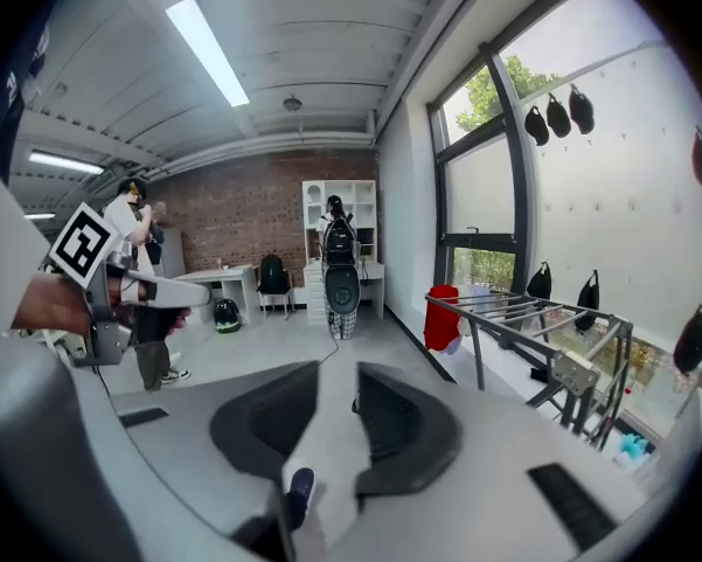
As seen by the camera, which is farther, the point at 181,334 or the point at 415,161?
the point at 181,334

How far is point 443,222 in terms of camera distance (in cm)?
160.3

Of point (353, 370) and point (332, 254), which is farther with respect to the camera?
point (332, 254)

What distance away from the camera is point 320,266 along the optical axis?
2.210 meters

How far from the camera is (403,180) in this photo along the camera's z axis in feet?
5.781

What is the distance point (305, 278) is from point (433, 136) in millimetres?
2135

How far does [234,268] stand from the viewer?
2.406 metres

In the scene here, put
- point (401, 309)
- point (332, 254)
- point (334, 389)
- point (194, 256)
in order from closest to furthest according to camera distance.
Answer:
point (334, 389)
point (332, 254)
point (401, 309)
point (194, 256)

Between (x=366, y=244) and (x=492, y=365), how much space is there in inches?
80.27

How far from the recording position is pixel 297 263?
104.41 inches

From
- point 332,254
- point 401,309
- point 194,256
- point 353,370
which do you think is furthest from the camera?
point 194,256

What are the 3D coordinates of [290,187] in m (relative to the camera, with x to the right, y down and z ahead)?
(-0.902, -1.412, 2.378)

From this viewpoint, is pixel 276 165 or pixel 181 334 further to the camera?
pixel 276 165

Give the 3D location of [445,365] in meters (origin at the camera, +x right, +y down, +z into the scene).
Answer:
(0.749, 0.659, 1.235)

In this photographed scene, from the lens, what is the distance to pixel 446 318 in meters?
0.812

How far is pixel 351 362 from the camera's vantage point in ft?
4.966

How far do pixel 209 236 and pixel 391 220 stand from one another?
2855mm

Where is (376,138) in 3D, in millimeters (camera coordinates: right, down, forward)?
(422, -2184, 2268)

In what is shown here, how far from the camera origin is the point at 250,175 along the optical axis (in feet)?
7.339

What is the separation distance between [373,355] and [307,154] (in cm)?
284.8

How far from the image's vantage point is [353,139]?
6.730ft

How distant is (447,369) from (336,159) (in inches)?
116.28

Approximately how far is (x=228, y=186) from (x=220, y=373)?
2.644m
